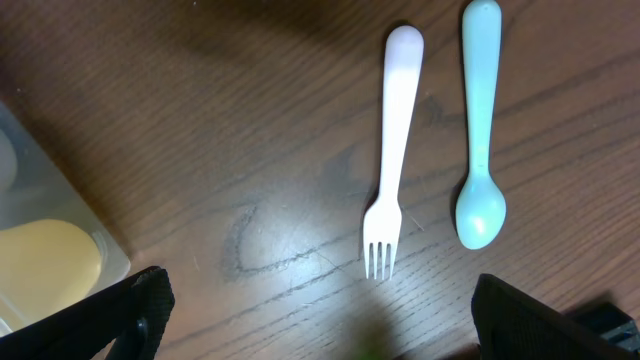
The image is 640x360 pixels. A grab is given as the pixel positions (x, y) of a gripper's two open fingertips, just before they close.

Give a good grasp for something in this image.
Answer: [[362, 159], [418, 162]]

